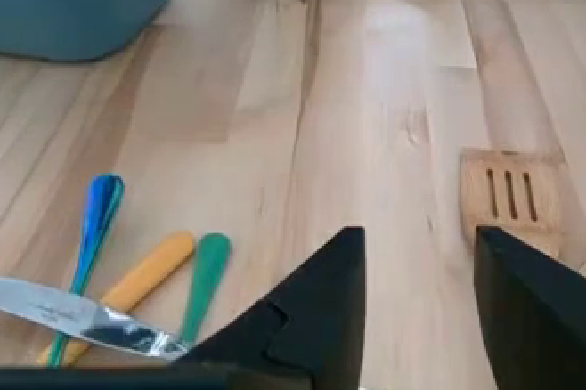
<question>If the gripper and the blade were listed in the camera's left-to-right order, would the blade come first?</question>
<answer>Yes.</answer>
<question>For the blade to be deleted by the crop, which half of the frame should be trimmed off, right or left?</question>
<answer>Left.</answer>
